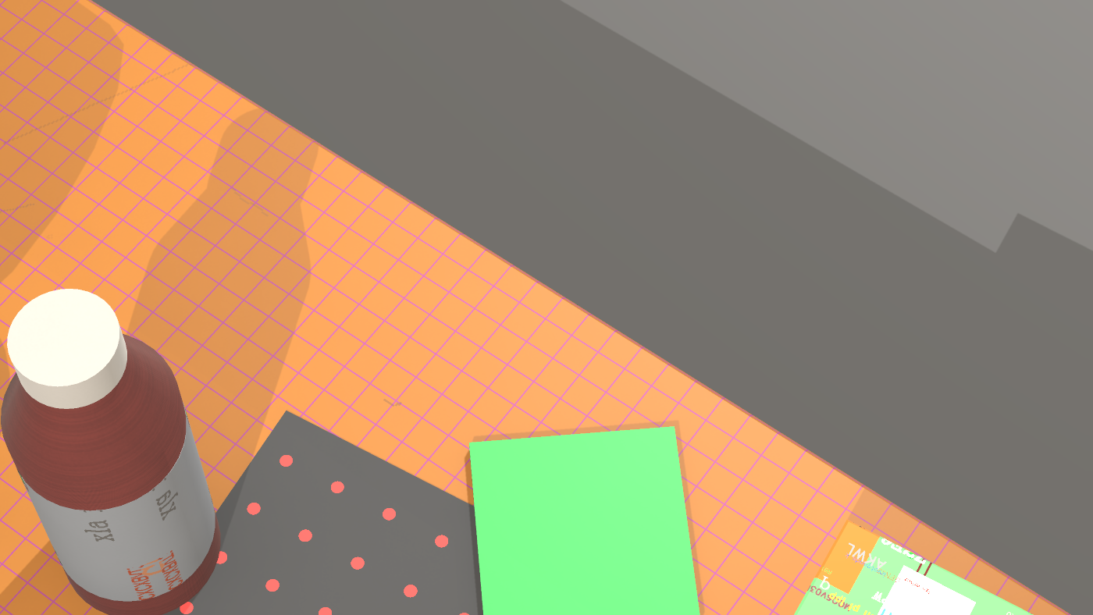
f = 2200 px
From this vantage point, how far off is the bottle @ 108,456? about 609 millimetres
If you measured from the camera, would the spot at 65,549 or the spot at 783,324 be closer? the spot at 65,549
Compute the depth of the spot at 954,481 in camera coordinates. about 1263 millimetres
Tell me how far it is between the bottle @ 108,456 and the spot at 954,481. about 747 millimetres
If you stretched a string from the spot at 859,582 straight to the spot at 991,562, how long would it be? about 708 millimetres
